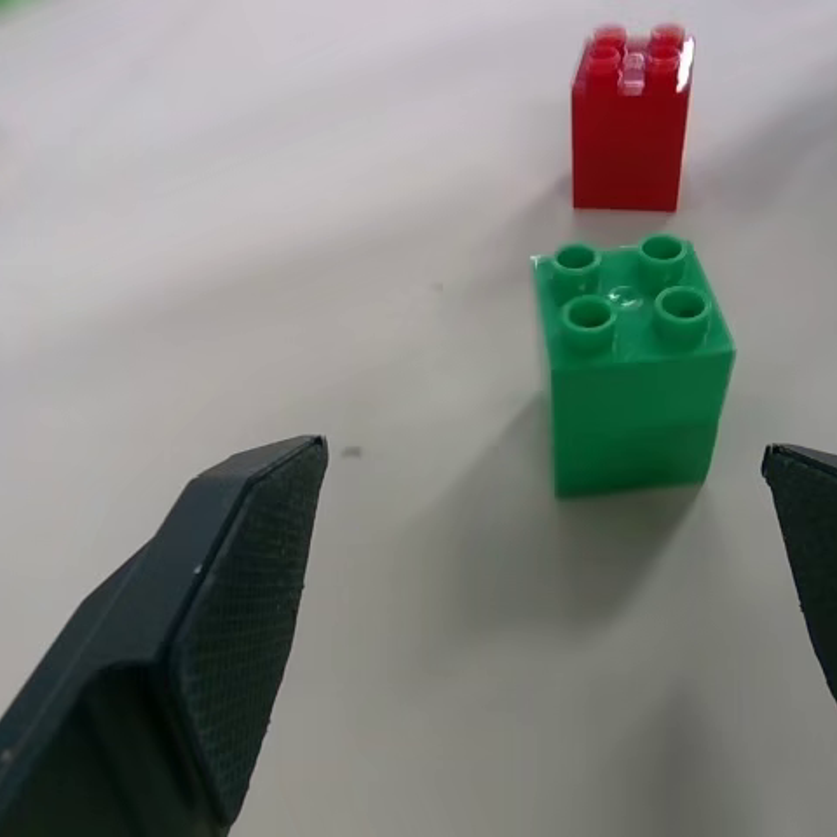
1. Width of the red cube at pixel (633,115) please. I need it in cm.
It measures about 3.0 cm.
2. Which is farther out, the green cube at pixel (633,367) or the red cube at pixel (633,115)?
The more distant is the red cube.
3. How long is the red cube at pixel (633,115) in cm?
I make the red cube at pixel (633,115) about 5.1 cm.
